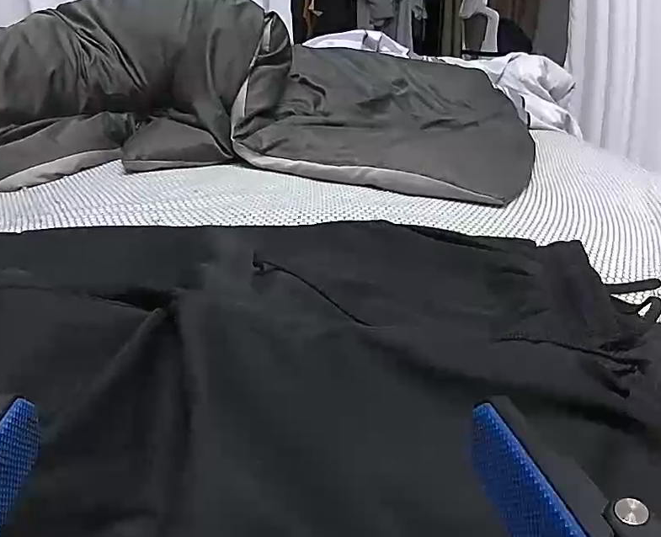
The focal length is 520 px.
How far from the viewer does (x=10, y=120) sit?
0.699 m

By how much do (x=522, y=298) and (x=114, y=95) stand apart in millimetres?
737

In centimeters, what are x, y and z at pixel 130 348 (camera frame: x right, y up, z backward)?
(-8.1, -3.4, -20.0)

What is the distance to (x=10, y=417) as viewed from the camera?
91mm

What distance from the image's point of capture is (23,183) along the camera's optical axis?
2.312 feet

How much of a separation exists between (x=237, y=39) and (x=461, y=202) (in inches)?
18.30

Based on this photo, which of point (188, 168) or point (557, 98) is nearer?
point (188, 168)

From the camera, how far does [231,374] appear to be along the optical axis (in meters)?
0.200

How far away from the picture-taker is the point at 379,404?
202 mm

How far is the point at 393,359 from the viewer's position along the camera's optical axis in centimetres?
21.9

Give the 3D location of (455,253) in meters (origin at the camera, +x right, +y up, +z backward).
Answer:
(0.106, 0.012, -0.429)

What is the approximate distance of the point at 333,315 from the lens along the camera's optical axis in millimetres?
306

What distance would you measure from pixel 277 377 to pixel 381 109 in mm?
767

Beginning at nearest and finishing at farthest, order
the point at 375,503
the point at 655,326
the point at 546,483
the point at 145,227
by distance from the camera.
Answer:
the point at 546,483 < the point at 375,503 < the point at 655,326 < the point at 145,227

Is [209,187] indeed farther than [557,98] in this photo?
No

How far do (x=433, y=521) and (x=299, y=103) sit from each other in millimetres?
793

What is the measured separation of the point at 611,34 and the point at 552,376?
6.199ft

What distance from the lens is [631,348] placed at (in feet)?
0.876

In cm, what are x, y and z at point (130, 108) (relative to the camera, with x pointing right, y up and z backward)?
(-34.2, 28.1, -82.0)

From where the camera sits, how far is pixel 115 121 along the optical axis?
809mm

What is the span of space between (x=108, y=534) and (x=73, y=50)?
33.17 inches

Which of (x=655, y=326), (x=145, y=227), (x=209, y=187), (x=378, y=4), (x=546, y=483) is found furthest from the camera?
(x=378, y=4)

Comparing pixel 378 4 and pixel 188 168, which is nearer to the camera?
pixel 188 168
